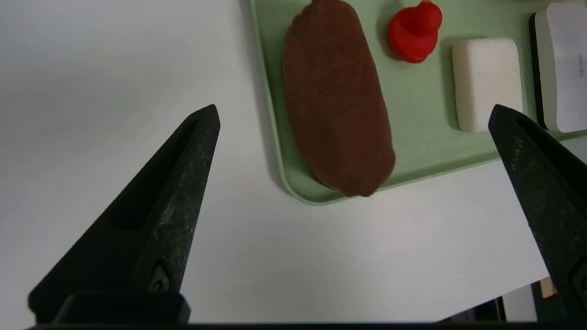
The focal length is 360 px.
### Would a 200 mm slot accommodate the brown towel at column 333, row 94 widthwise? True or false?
True

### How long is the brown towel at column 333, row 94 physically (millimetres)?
138 mm

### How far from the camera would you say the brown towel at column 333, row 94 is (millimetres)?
250 mm

